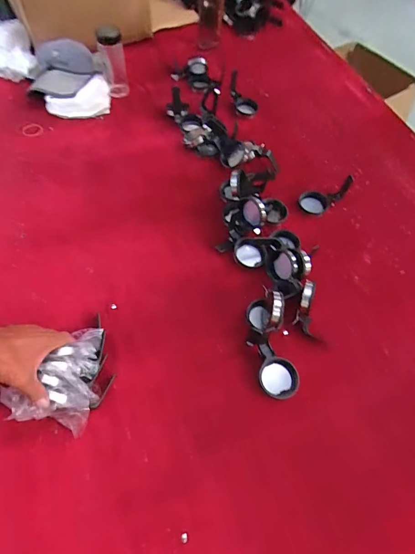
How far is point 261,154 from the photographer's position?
2.832 feet

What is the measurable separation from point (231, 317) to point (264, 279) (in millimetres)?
117

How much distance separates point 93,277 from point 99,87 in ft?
1.890

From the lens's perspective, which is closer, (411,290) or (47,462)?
(47,462)

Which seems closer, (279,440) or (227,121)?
(279,440)

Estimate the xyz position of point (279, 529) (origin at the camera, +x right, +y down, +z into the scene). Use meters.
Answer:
(0.116, 0.403, 0.535)

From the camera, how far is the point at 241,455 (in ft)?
1.857

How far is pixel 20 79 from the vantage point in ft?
3.322

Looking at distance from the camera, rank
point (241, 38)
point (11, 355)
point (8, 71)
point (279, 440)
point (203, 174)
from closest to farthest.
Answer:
point (11, 355), point (279, 440), point (203, 174), point (8, 71), point (241, 38)

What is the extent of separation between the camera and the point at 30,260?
28.63 inches

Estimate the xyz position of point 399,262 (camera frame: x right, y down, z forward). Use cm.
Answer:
(44.6, -3.3, 77.8)

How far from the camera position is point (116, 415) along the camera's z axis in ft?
1.854

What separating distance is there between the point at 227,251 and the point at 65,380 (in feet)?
1.371

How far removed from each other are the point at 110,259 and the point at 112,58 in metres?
0.629

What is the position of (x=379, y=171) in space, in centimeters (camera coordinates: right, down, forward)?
(48.5, -29.7, 94.2)

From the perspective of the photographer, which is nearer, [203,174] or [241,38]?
[203,174]

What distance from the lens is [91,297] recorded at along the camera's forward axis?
2.245 feet

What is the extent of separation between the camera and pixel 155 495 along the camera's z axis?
51.7 centimetres

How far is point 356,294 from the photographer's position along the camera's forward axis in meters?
0.710

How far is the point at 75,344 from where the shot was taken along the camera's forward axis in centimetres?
56.6

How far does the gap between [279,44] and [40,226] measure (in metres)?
1.039

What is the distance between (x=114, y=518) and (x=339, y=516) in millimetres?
362

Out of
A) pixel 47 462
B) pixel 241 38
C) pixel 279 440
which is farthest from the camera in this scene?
pixel 241 38
